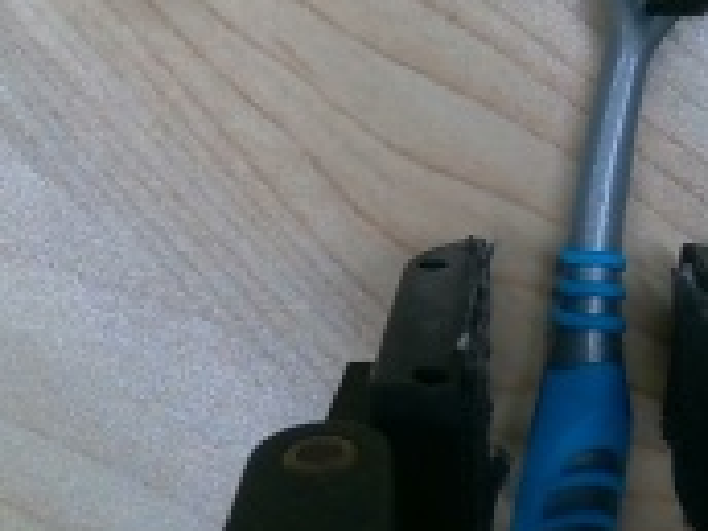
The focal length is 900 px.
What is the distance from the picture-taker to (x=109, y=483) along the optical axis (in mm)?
117

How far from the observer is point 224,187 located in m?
0.111

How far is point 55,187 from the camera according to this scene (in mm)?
113

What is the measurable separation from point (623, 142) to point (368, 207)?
31 millimetres

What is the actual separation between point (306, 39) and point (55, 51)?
0.096 ft

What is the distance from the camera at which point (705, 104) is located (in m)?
0.102

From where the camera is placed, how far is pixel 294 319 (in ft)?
0.366

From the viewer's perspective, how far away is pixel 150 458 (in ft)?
0.380

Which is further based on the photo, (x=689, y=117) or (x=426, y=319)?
(x=689, y=117)

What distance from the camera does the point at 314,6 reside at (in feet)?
0.351

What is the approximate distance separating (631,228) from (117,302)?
0.207ft

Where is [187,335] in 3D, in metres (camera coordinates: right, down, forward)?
(-0.020, 0.009, 0.114)

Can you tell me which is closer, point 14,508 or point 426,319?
point 426,319

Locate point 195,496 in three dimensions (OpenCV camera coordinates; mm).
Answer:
(-19, 29, 116)

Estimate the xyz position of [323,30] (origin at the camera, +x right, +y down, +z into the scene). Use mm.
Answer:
(-3, -27, 107)

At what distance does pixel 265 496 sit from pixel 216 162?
0.171 ft

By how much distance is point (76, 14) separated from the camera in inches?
4.36

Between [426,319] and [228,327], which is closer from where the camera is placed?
[426,319]

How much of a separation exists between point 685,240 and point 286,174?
0.049 meters

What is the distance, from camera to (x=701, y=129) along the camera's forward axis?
0.336 ft

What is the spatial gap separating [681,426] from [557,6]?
50mm
